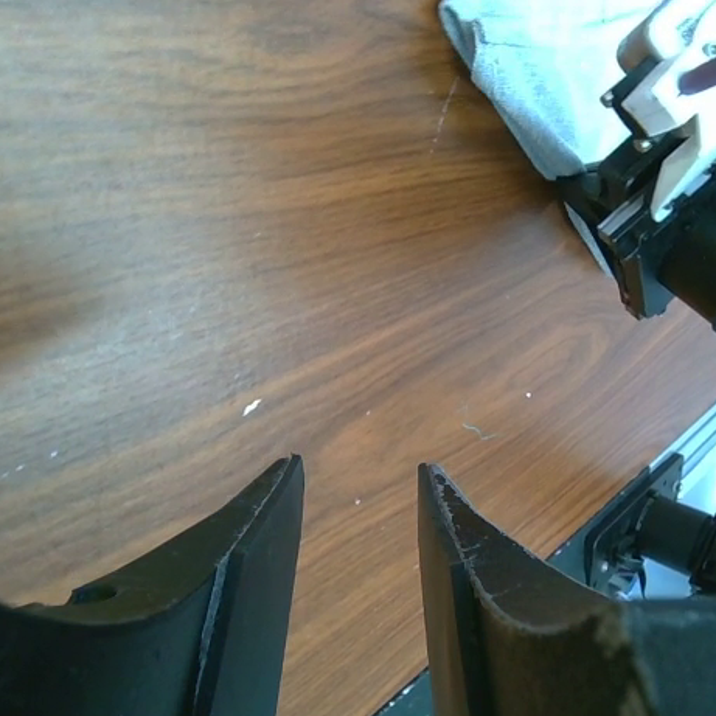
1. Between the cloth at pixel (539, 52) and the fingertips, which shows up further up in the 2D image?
The cloth at pixel (539, 52)
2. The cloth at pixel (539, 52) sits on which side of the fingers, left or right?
Right
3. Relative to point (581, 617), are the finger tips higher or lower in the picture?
Higher
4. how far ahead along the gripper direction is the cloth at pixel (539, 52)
Around 24 cm
